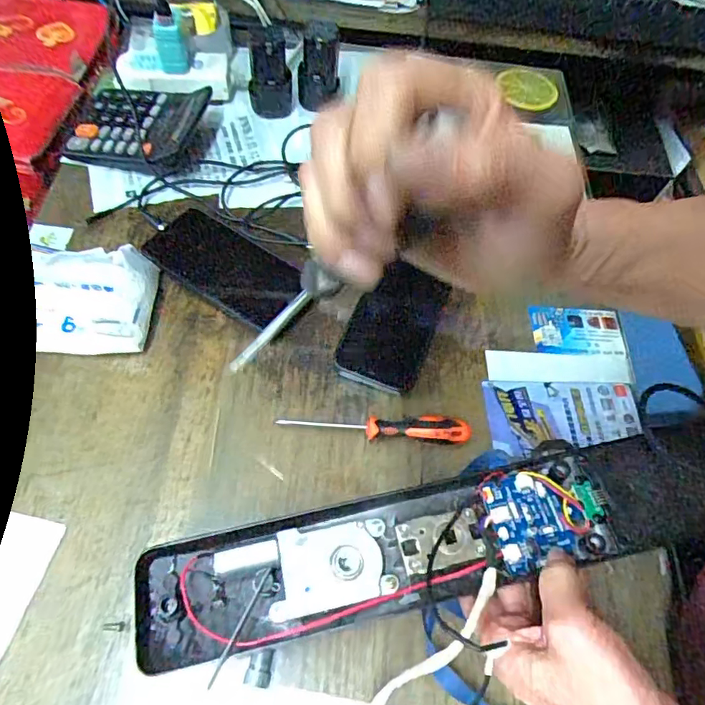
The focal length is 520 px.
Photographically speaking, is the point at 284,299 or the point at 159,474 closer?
the point at 159,474

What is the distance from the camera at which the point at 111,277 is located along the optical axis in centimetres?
44.3

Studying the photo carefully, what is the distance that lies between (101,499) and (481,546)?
0.938 feet

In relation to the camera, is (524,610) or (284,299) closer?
(524,610)

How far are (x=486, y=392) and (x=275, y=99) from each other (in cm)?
43.9

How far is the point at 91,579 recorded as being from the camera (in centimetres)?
37.8

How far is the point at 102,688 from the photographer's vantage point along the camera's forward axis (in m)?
0.342

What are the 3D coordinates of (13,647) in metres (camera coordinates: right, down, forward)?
(-0.229, 0.199, 0.354)

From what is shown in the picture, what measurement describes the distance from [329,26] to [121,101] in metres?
0.308

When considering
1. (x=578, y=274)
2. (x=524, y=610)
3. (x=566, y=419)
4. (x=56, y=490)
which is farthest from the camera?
(x=566, y=419)

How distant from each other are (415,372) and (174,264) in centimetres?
25.6

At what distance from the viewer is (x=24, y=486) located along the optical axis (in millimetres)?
410

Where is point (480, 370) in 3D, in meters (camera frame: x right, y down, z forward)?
(0.117, 0.017, 0.480)

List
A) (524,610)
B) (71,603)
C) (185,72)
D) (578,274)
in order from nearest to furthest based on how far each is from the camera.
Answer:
(578,274), (524,610), (71,603), (185,72)

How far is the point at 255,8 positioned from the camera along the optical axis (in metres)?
0.732

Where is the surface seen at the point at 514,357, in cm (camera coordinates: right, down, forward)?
(14.9, 0.4, 48.2)

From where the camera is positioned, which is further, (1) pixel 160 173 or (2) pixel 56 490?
(1) pixel 160 173

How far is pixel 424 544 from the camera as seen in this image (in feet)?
1.101

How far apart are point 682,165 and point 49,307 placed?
1027mm

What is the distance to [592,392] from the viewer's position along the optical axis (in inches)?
18.75

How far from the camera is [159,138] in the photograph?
58.4cm

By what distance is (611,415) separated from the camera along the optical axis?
1.526 ft

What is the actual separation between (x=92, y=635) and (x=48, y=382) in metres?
0.209
